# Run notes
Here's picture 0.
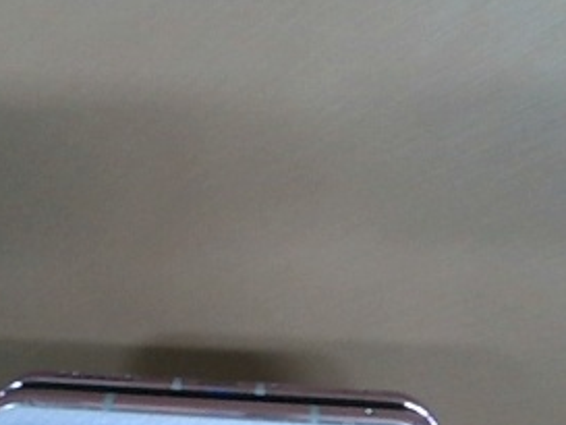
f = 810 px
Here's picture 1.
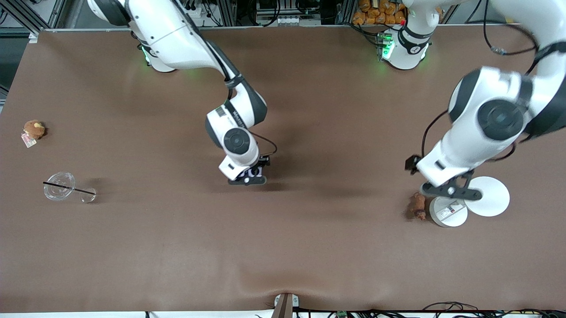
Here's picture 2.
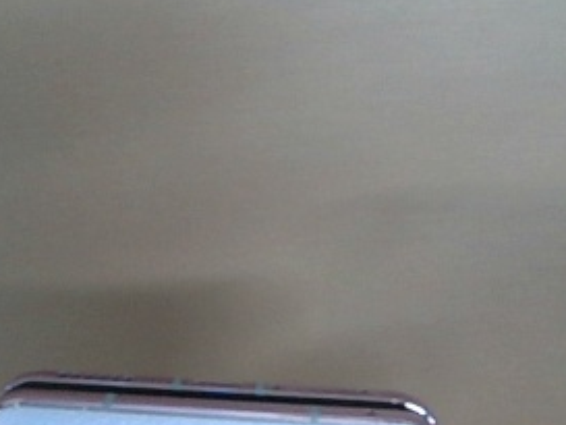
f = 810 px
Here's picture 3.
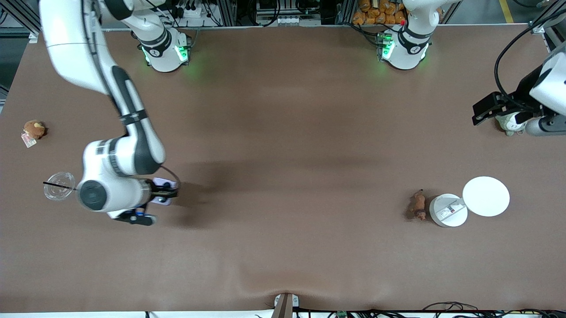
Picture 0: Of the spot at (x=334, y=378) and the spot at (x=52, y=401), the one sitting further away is the spot at (x=334, y=378).
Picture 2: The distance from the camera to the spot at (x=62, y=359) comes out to 22.4 cm.
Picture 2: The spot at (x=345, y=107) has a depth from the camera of 21.1 cm.
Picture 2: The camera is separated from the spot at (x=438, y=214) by 22.0 cm.
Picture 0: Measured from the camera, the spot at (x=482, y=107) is 15.7 cm away.
